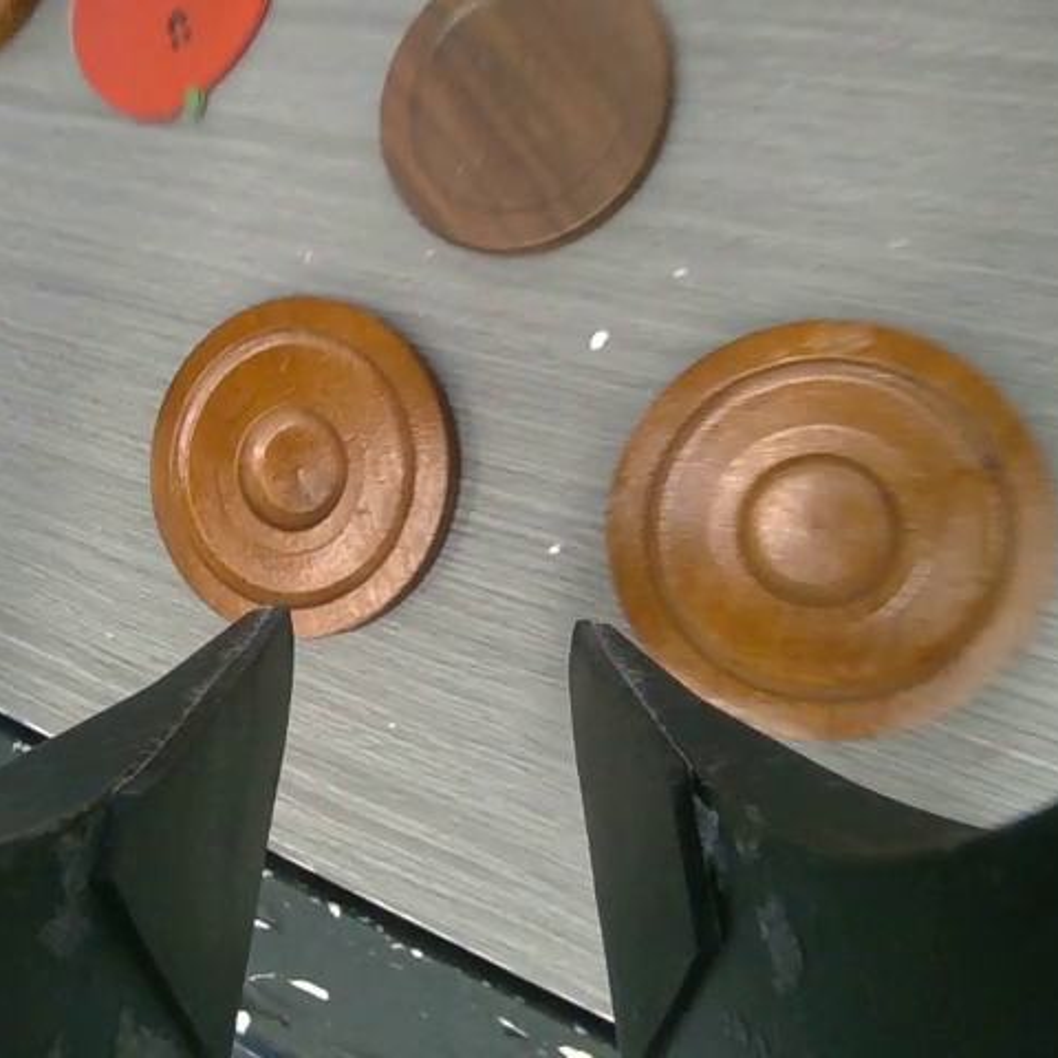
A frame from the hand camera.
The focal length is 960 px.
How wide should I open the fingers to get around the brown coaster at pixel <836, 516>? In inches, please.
4.3 in.
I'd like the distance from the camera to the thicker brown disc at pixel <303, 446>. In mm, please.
307 mm.
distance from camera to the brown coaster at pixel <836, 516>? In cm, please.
24.7 cm.
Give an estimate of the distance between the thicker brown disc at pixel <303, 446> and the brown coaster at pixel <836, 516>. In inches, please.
6.3 in.
